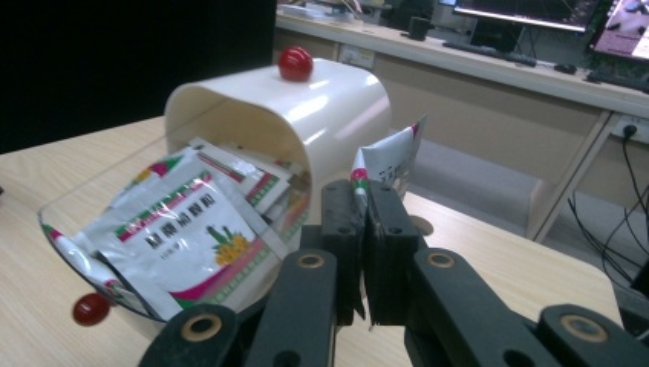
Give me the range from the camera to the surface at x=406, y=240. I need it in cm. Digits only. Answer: 8
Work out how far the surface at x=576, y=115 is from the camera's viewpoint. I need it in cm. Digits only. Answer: 127
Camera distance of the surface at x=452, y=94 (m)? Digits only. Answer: 1.45
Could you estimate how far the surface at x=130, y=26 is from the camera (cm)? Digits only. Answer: 108
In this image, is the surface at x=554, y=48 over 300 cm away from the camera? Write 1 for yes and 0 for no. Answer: 0
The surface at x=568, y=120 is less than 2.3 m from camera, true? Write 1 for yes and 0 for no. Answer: 1
